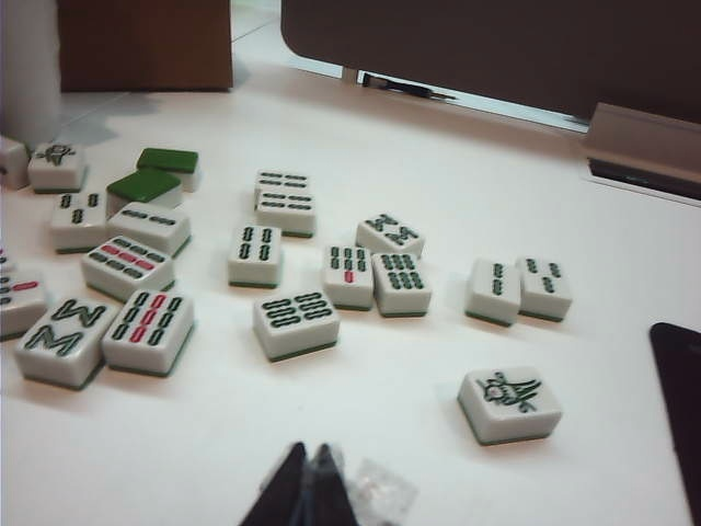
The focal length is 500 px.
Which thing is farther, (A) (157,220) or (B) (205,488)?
(A) (157,220)

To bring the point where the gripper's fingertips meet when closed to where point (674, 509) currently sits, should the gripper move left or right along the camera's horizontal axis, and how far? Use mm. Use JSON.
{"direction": "right", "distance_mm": 165}

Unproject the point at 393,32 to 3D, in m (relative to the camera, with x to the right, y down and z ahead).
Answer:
(0.044, -0.301, 0.649)

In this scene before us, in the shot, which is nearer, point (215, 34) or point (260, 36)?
point (215, 34)

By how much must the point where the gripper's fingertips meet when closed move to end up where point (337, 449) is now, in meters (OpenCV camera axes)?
(-0.002, 0.054, 0.151)

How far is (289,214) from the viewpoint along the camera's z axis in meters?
0.374

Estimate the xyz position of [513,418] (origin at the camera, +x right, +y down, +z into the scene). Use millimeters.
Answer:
(77, 77, 251)

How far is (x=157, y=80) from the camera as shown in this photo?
1.868 feet

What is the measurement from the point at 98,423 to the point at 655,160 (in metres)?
0.659

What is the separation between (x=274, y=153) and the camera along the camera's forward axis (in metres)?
0.498

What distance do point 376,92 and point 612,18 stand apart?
297 mm

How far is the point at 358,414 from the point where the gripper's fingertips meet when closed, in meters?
0.174

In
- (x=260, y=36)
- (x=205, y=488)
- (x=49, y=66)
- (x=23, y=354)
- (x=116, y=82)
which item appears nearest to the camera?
(x=205, y=488)

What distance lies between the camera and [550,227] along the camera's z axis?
17.99 inches

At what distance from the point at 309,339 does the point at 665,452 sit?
0.674 ft

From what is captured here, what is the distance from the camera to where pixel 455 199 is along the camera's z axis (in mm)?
475

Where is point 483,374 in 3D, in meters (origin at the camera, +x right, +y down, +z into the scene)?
(0.067, 0.060, 0.271)

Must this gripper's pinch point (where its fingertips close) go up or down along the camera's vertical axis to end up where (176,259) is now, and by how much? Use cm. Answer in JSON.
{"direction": "up", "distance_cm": 4.1}

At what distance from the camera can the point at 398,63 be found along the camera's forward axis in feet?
2.200

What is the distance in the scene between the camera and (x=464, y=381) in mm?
270

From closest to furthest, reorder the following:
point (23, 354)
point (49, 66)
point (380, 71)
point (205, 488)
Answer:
point (205, 488) → point (23, 354) → point (49, 66) → point (380, 71)

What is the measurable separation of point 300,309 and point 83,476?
5.13 inches

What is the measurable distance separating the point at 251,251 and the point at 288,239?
59 millimetres

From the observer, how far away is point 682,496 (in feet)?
0.825

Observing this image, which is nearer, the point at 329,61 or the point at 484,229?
the point at 484,229

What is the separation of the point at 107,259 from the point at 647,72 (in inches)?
24.70

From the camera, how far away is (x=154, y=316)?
270 mm
